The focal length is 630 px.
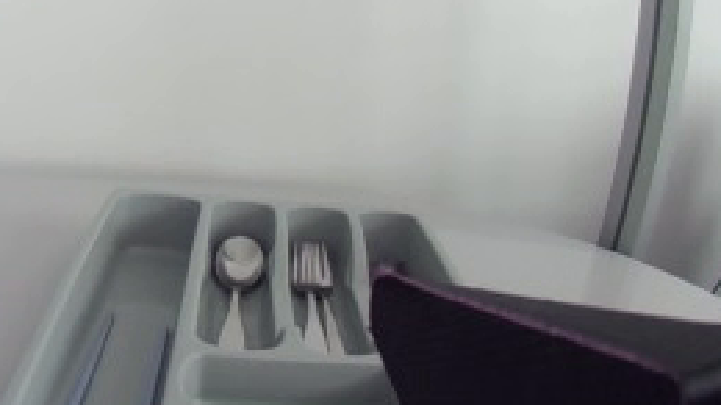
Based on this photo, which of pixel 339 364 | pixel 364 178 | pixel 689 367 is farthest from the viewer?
pixel 364 178

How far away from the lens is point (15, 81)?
69.2cm

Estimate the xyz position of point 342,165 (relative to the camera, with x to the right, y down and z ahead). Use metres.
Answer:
(-0.024, -0.050, 0.857)

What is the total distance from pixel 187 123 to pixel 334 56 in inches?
8.22

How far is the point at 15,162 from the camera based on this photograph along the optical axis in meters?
0.726

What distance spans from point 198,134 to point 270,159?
0.101 metres

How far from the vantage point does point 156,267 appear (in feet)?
1.733

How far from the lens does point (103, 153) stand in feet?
2.486

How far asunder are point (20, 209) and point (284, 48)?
14.96 inches

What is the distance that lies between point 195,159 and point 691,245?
0.937 m

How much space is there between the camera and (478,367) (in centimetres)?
7.9

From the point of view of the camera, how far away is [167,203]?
547 mm

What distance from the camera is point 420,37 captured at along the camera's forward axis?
82.9 cm

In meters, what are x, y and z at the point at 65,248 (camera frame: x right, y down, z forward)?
(-0.269, 0.047, 0.538)

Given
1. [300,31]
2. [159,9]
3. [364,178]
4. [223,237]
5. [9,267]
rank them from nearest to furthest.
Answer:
[9,267]
[223,237]
[159,9]
[300,31]
[364,178]

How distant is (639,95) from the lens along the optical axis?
710 mm

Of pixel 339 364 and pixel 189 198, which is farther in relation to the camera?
pixel 189 198

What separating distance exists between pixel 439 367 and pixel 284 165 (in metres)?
0.757

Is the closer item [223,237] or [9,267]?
[9,267]

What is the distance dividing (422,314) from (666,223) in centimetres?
112.4

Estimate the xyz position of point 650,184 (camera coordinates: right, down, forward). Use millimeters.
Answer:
(352, -11, 702)

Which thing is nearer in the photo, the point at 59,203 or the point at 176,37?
the point at 59,203

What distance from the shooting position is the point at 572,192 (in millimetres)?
991
